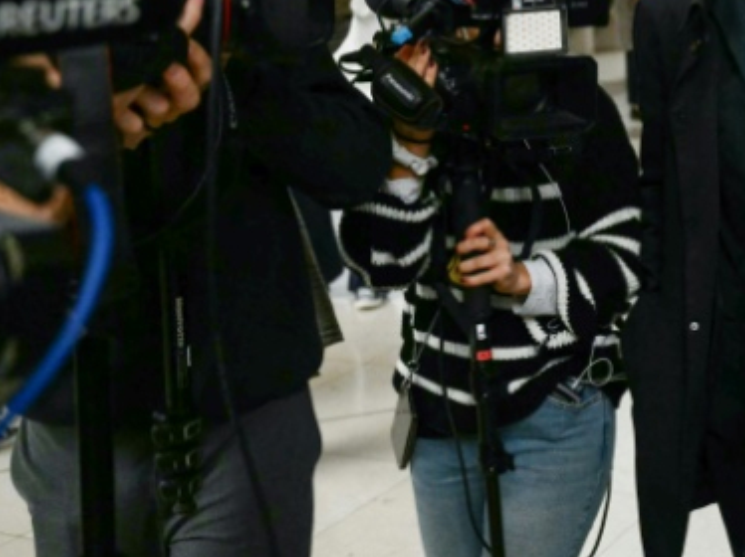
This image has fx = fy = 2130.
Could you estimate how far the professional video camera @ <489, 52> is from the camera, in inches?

106.5 inches

